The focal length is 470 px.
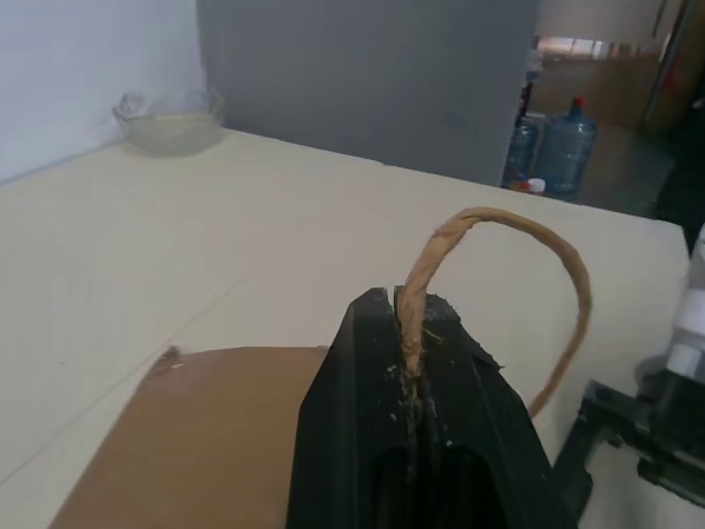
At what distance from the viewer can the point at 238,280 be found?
444 mm

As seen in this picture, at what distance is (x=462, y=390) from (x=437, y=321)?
14mm

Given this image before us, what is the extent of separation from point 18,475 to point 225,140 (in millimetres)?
587

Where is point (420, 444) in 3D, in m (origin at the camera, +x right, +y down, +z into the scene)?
(0.009, 0.023, 0.061)

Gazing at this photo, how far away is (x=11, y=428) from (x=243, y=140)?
56.1cm

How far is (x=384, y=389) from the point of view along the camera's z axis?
0.063 m

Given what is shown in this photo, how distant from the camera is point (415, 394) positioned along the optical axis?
0.214ft

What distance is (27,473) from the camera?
0.276 metres

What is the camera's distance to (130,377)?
34.2 centimetres

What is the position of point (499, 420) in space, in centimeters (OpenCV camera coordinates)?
(1.9, 2.0, 6.1)

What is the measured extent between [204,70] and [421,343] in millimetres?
978

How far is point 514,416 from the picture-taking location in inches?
2.43

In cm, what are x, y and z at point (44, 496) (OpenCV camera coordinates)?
(-17.3, 13.0, 26.3)

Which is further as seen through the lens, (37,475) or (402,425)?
(37,475)

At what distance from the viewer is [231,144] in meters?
0.752

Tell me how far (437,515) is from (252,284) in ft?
1.293

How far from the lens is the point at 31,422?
0.307 metres

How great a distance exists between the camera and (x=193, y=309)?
0.410 m

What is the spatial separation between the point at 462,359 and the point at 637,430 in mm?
162

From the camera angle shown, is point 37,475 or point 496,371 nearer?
point 496,371
